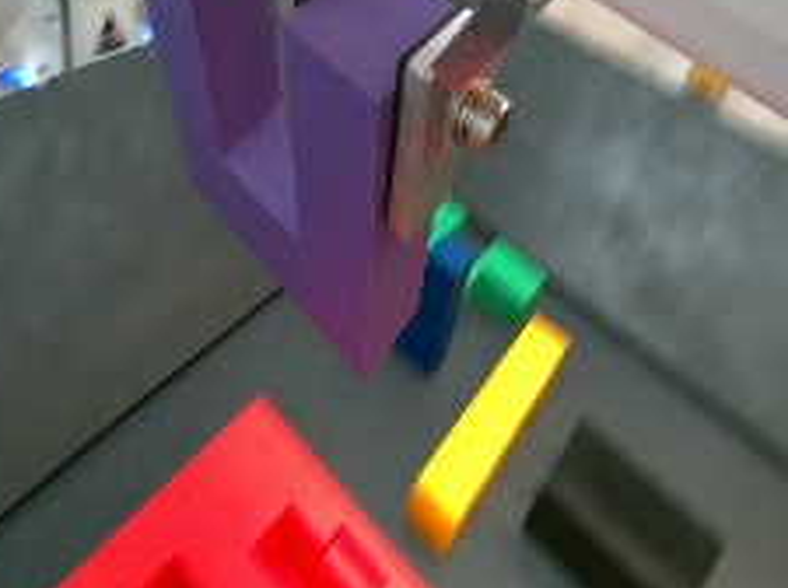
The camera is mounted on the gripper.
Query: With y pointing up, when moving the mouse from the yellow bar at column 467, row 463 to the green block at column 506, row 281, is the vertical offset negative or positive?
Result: positive
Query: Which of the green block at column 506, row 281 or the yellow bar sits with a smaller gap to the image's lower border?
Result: the yellow bar
